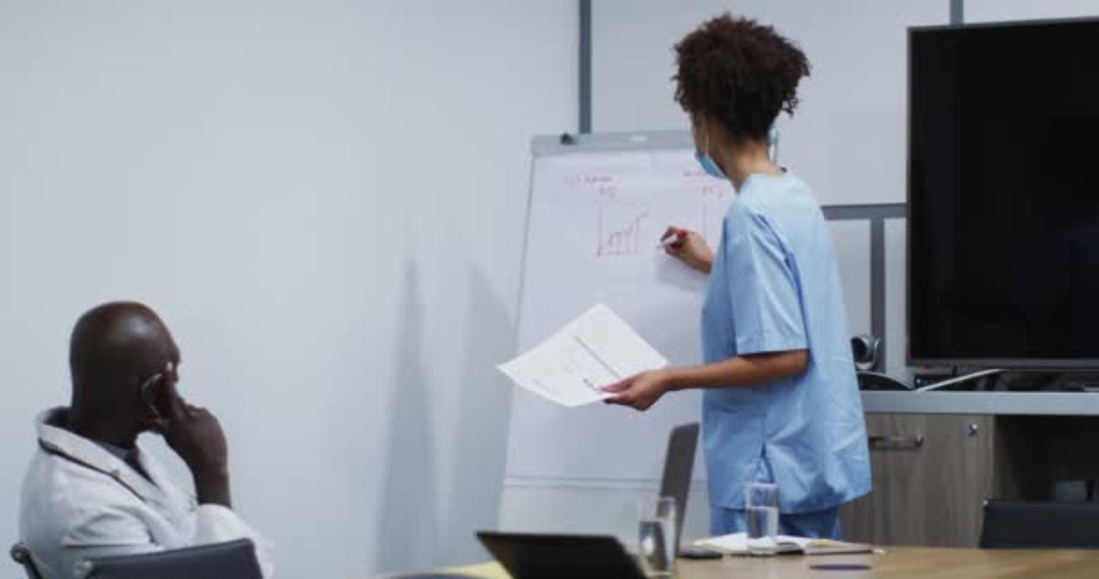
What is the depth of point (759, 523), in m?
3.708
